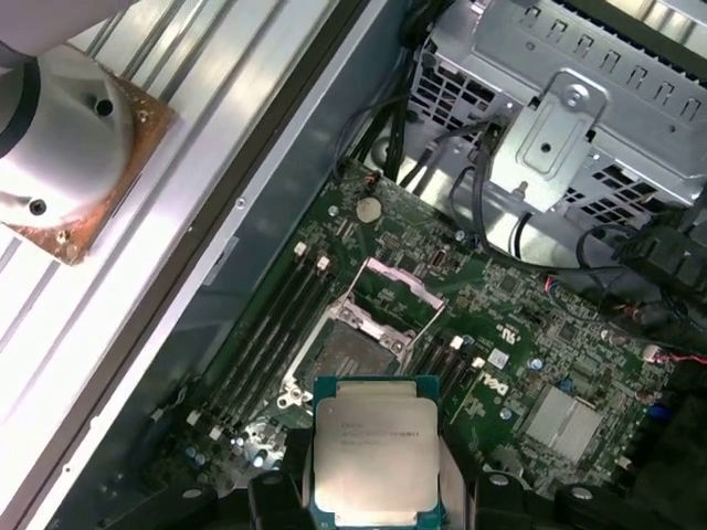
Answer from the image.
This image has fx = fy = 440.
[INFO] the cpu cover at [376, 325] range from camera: 329 millimetres
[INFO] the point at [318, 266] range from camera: 327 millimetres
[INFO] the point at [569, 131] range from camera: 266 millimetres
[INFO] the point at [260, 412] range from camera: 334 millimetres
